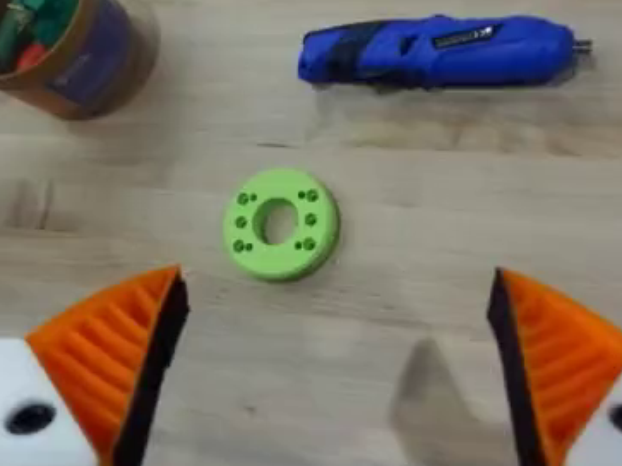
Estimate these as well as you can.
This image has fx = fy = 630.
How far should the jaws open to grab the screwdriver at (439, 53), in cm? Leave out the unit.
5.2
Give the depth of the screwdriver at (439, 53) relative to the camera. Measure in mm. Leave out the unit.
457
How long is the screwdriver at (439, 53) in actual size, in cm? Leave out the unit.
20.6
